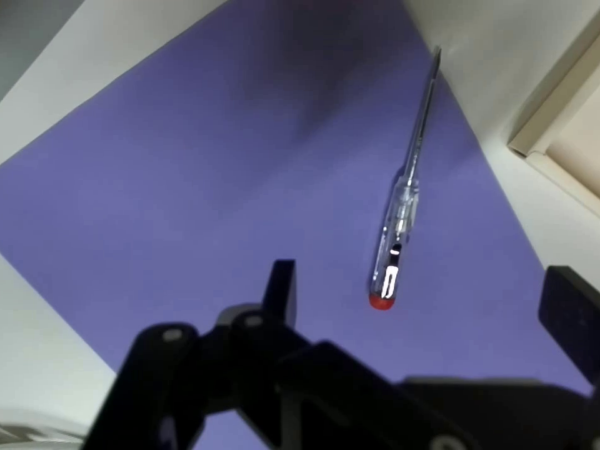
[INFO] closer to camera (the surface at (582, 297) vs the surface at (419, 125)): surface at (582, 297)
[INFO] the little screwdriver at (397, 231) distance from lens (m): 0.252
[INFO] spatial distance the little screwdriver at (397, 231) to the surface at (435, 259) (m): 0.032
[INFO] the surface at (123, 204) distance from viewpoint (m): 0.262
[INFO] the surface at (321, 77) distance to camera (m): 0.233
